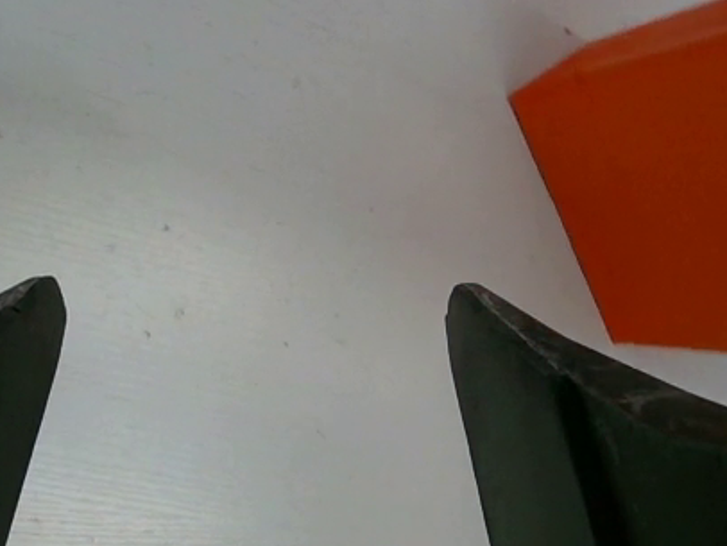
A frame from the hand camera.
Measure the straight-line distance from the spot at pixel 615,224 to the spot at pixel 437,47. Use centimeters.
17.2
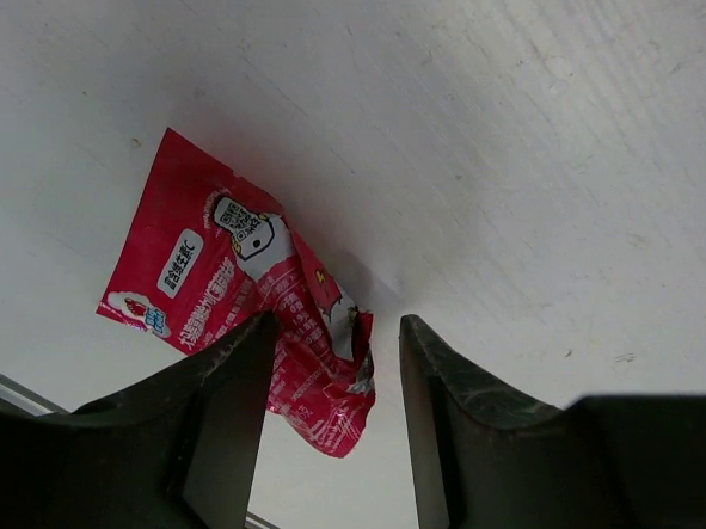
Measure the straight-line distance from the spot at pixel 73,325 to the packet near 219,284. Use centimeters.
6.9
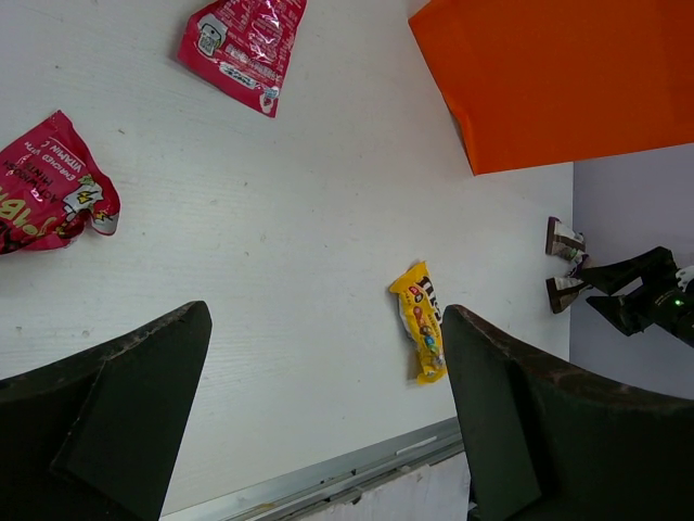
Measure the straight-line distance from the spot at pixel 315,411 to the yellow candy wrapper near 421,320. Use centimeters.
14.7
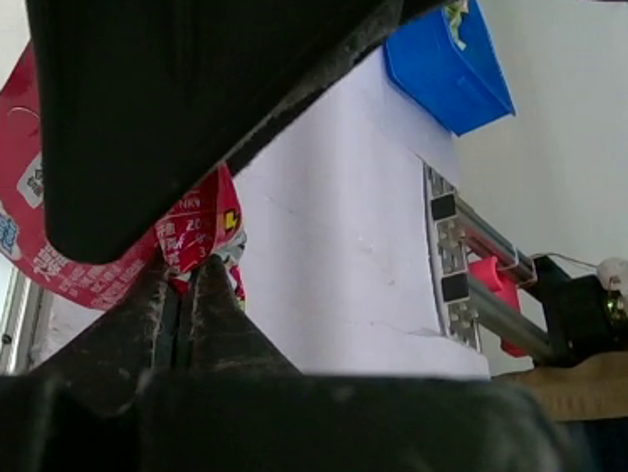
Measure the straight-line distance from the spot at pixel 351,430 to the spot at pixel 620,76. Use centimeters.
251.6
